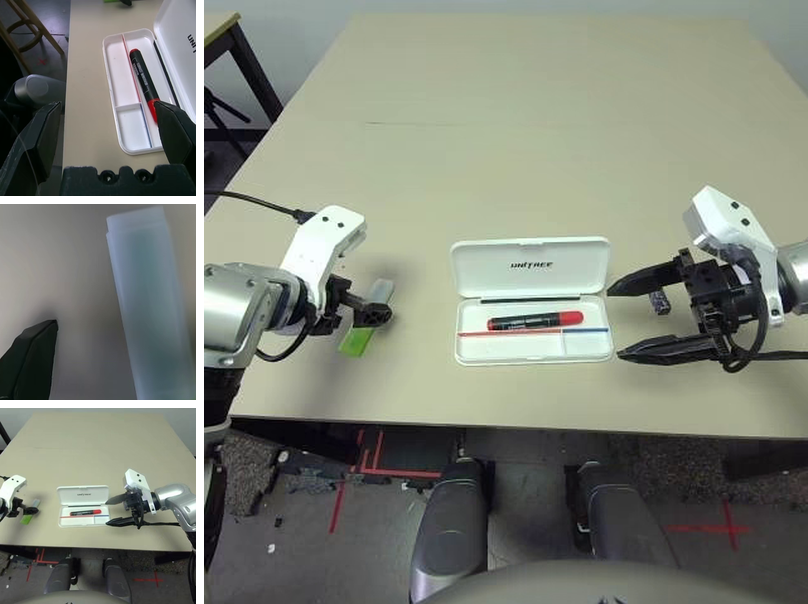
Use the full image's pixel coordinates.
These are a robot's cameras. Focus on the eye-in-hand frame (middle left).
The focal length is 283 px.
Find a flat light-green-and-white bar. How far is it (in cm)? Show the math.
Pixel: (151, 338)
Endpoints: (124, 331), (185, 319)
Apparent size = sqrt((185 - 124)**2 + (331 - 319)**2) = 62 px
True size ~ 2.6 cm
Distance = focal length * true size / apparent size = 283 * 2.6 / 62 = 11.9 cm
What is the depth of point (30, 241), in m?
0.116
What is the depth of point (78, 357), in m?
0.123
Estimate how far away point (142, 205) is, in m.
0.114
